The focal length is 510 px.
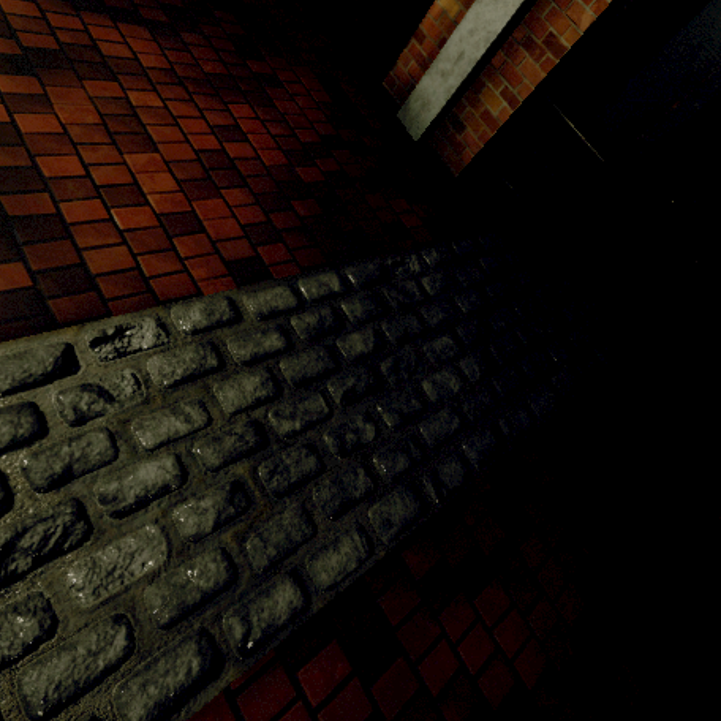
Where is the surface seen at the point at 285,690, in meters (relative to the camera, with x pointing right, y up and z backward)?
(-0.24, -1.02, -1.61)

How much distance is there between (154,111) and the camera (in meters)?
2.55

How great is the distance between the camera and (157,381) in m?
1.83

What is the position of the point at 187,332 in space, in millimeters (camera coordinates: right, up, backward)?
(-706, 115, -1998)

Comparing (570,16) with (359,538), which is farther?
(570,16)

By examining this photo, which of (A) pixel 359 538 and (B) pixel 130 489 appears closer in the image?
(B) pixel 130 489

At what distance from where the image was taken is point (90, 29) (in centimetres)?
260

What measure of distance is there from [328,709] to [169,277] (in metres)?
1.68

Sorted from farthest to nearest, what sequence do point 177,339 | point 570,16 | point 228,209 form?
1. point 570,16
2. point 228,209
3. point 177,339

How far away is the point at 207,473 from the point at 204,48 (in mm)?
2753

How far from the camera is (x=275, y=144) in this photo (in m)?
2.96

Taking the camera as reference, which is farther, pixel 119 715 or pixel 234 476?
pixel 234 476

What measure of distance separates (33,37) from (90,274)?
1463 mm

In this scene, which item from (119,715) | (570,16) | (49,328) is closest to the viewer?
(119,715)

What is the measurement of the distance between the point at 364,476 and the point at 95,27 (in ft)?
9.19

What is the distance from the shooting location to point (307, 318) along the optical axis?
2383 mm

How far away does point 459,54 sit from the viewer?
11.5 ft

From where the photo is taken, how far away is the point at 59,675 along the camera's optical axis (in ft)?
4.31

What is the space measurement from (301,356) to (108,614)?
1.19 m

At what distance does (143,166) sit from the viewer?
2.32m

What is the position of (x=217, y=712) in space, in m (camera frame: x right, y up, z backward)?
(-0.42, -1.01, -1.49)

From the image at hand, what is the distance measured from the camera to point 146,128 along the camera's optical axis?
246 centimetres

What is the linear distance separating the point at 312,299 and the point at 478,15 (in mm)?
2427
